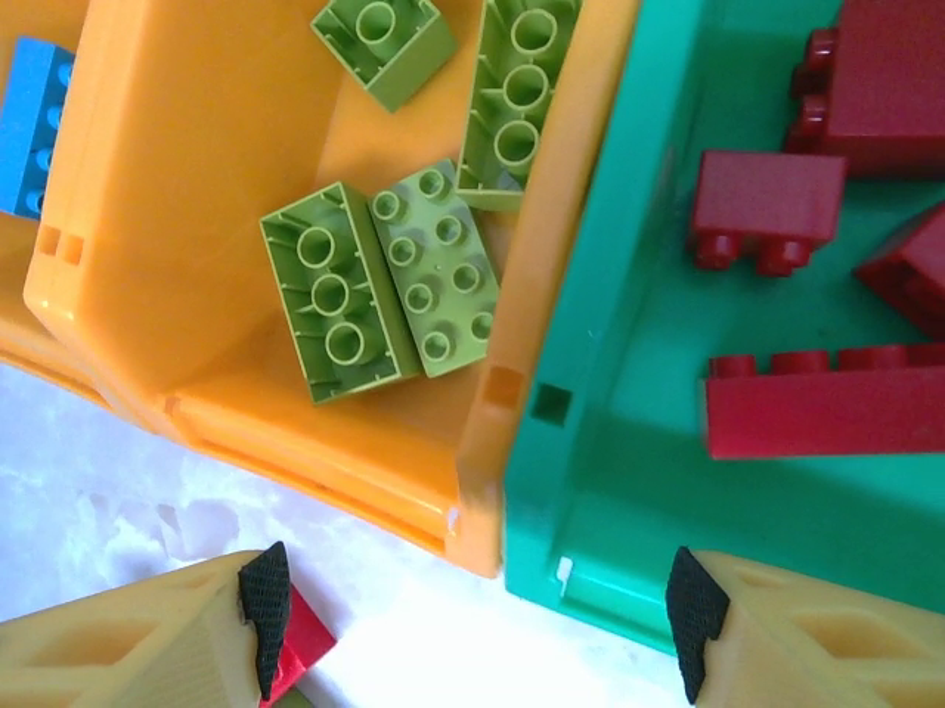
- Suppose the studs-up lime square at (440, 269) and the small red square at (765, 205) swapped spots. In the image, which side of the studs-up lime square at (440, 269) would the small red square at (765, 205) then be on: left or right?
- Left
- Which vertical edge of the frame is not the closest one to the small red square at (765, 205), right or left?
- Left
